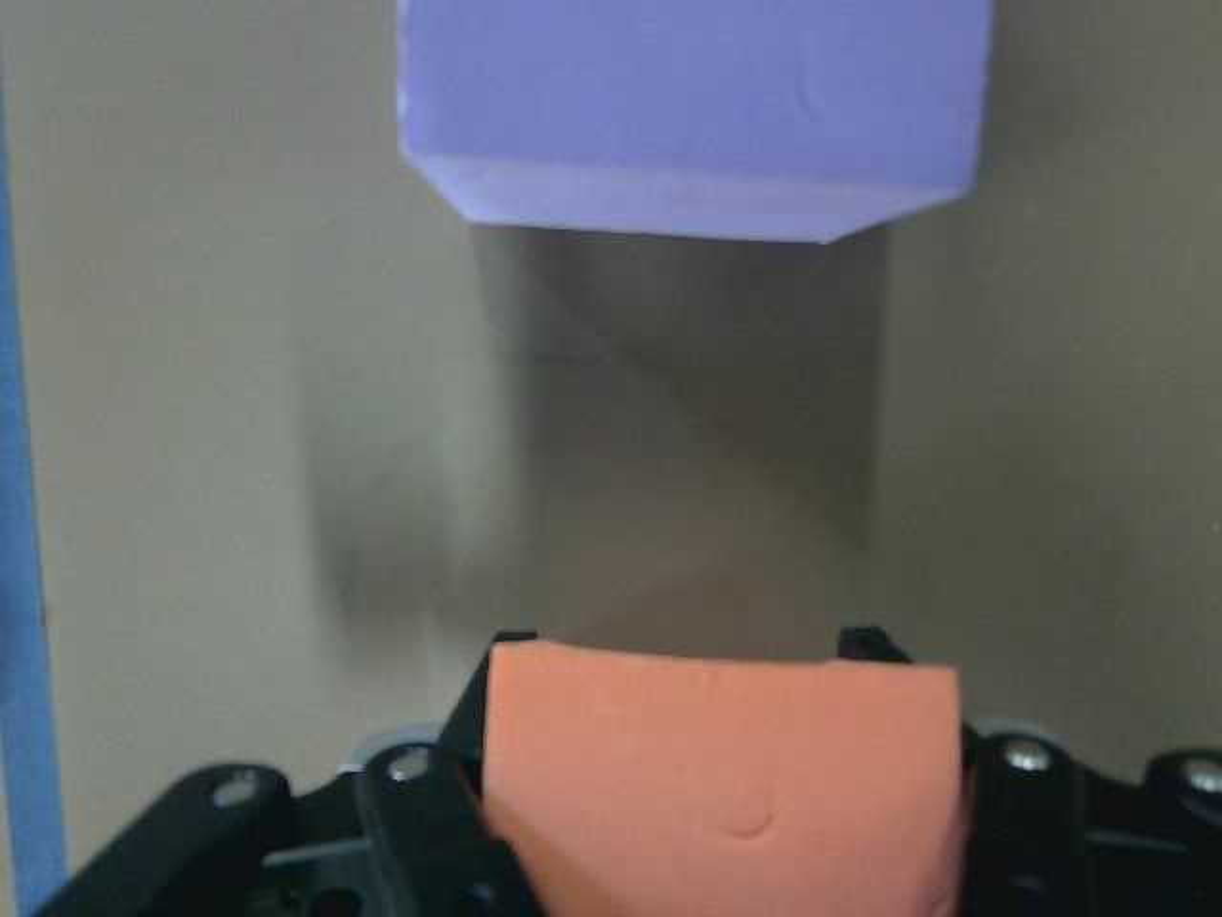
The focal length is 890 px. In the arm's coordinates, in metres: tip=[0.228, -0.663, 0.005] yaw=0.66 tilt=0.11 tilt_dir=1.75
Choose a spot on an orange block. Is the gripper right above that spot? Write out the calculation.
Orange block: at (659, 788)
Where the gripper would land: (691, 672)
Gap right in the image ≈ -0.009 m
Gap up in the image ≈ 0.003 m
Image right, in the arm's axes = (cos(yaw), sin(yaw)) = (cos(0.66), sin(0.66)) = (0.790, 0.613)
Image up, in the arm's axes = (-sin(yaw), cos(yaw)) = (-0.613, 0.790)
Move = gap right × image right + gap up × image up = -0.009 × (0.790, 0.613) + 0.003 × (-0.613, 0.790) = (-0.009, -0.003) m
New position = tip + move = (0.228, -0.663) + (-0.009, -0.003) = (0.219, -0.666) m
Distance to move = √((-0.009)² + (-0.003)²) = 0.009 m
Lined up (within 0.02 m)? 0.009 < 0.02, so yes
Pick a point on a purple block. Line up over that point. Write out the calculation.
Purple block: at (722, 119)
Where the gripper would land: (691, 672)
Gap right in the image ≈ -0.002 m
Gap up in the image ≈ 0.081 m
Image right, in the arm's axes = (cos(yaw), sin(yaw)) = (cos(0.66), sin(0.66)) = (0.790, 0.613)
Image up, in the arm's axes = (-sin(yaw), cos(yaw)) = (-0.613, 0.790)
Move = gap right × image right + gap up × image up = -0.002 × (0.790, 0.613) + 0.081 × (-0.613, 0.790) = (-0.051, 0.063) m
New position = tip + move = (0.228, -0.663) + (-0.051, 0.063) = (0.177, -0.600) m
Distance to move = √((-0.051)² + 0.063²) = 0.081 m
Lined up before moving (within 0.02 m)? 0.081 ≥ 0.02, so no
